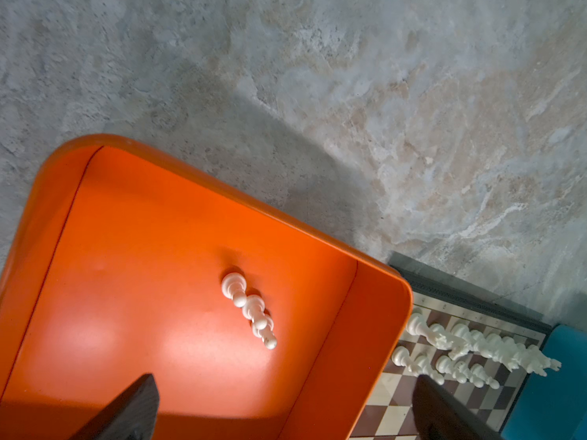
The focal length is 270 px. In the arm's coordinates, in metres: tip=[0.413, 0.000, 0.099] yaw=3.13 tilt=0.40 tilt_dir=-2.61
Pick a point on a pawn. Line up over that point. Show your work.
Pawn: pixel (233, 282)
Spot straight below the gripper: (238, 291)
Error right in the picture: about -0.002 m
Error up in the picture: about 0.004 m
Picture right, in the arm's axes = (cos(yaw), sin(yaw)) = (cos(3.13), sin(3.13)) = (-1.000, 0.012)
Picture up, in the arm's axes = (-sin(yaw), cos(yaw)) = (-0.012, -1.000)
Move = error right * picture right + error up * picture up = -0.002 * (-1.000, 0.012) + 0.004 * (-0.012, -1.000) = (0.002, -0.004) m
Goal = tip + move = (0.413, 0.000) + (0.002, -0.004) = (0.415, -0.004) m
Length of the move = sqrt(0.002^2 + (-0.004)^2) = 0.004 m
Lined up already (within 0.02 m)? 0.004 < 0.02, so yes
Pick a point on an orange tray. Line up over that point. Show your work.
Orange tray: pixel (109, 307)
Spot straight below the gripper: (238, 291)
Error right in the picture: about -0.071 m
Error up in the picture: about -0.002 m
Picture right, in the arm's axes = (cos(yaw), sin(yaw)) = (cos(3.13), sin(3.13)) = (-1.000, 0.012)
Picture up, in the arm's axes = (-sin(yaw), cos(yaw)) = (-0.012, -1.000)
Move = error right * picture right + error up * picture up = -0.071 * (-1.000, 0.012) + (-0.002) * (-0.012, -1.000) = (0.071, 0.001) m
Goal = tip + move = (0.413, 0.000) + (0.071, 0.001) = (0.484, 0.001) m
Length of the move = sqrt(0.071^2 + 0.001^2) = 0.071 m
Lined up already (within 0.02 m)? 0.071 >= 0.02, so no
